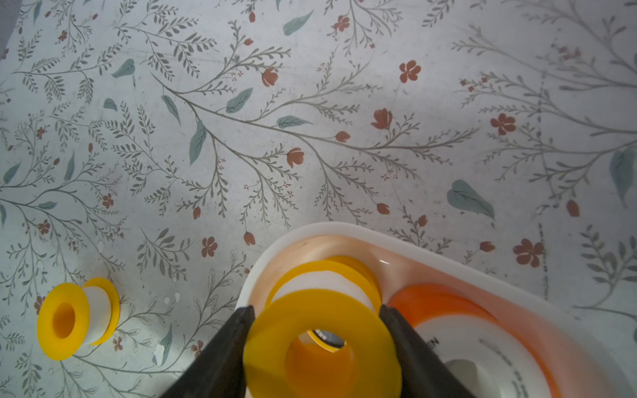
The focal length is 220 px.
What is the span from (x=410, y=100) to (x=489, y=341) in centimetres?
14.7

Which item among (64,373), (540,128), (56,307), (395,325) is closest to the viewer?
(395,325)

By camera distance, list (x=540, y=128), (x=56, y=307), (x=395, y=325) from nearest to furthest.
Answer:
(x=395, y=325) → (x=540, y=128) → (x=56, y=307)

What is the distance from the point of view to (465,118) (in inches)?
6.33

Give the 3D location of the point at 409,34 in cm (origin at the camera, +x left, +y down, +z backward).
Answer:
(-7.5, -11.9, -17.7)

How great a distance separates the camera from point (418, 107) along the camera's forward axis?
169 millimetres

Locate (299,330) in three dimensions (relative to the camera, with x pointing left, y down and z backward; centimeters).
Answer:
(0.5, 4.3, -7.5)

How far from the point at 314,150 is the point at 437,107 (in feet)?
0.319

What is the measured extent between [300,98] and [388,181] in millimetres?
99

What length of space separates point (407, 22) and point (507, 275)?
0.617 ft

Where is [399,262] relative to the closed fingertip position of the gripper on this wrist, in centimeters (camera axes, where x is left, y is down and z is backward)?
(-5.8, -0.7, -5.9)

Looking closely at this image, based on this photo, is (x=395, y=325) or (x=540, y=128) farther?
(x=540, y=128)

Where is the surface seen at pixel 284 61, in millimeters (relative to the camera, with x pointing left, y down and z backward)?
(28, -112, -200)

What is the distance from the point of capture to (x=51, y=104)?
0.870ft

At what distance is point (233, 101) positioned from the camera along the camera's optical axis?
208 mm

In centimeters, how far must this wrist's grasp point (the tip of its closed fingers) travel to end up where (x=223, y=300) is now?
12.6

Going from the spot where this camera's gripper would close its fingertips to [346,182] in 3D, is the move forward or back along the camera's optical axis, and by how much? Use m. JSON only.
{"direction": "forward", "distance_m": 0.081}

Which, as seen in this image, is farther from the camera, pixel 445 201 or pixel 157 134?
pixel 157 134

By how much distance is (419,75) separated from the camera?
17.2cm

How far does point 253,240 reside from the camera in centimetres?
18.9

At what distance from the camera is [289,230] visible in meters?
0.182

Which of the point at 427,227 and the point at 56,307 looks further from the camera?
the point at 56,307

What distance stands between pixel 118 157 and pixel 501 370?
1.101ft

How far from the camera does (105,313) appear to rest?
202 mm

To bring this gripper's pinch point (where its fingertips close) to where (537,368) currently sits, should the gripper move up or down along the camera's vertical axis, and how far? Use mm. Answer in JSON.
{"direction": "down", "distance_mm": 19}

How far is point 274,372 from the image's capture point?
0.075 m

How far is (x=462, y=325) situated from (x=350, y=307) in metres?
0.066
